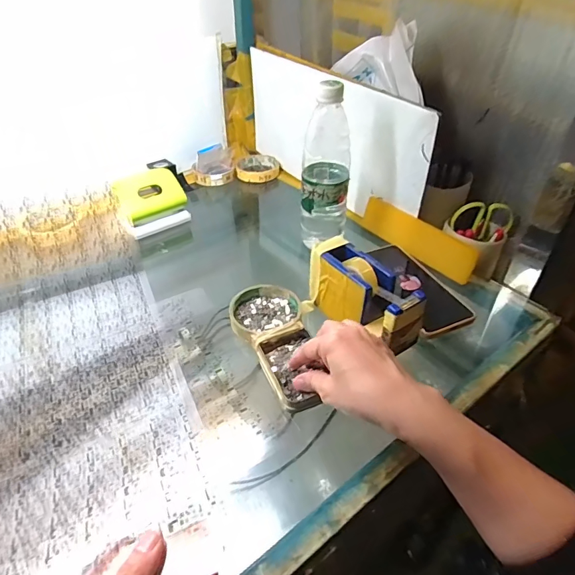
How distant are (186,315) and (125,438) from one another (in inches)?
6.82

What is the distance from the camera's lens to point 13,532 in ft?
1.07

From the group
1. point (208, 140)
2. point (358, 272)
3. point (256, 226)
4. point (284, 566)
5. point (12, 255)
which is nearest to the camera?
point (284, 566)

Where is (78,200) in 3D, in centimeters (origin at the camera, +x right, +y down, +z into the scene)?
(-31.2, -13.0, 61.9)

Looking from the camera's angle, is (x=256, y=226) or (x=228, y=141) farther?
(x=256, y=226)

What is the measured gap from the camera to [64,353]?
47.4 cm

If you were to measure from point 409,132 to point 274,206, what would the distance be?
458 millimetres

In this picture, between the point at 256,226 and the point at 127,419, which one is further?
the point at 256,226

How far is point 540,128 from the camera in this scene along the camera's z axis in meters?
0.54

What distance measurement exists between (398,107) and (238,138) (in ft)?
1.40

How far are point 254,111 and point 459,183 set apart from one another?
1.413ft

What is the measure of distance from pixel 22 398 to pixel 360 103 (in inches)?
22.19

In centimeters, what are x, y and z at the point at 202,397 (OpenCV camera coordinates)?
(-8.6, 11.0, 42.8)

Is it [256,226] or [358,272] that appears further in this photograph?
[256,226]

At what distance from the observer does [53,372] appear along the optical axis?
0.45 metres

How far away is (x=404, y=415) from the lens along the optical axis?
0.32 meters

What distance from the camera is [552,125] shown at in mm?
524

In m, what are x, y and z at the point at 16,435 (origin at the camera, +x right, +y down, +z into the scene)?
(-0.256, 0.139, 0.397)

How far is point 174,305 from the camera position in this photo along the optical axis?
0.53 metres

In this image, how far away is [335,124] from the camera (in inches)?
21.15

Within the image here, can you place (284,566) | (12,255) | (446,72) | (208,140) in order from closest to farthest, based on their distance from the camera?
1. (284,566)
2. (12,255)
3. (446,72)
4. (208,140)

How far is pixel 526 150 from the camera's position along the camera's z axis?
0.57m

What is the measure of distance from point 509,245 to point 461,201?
0.10 metres
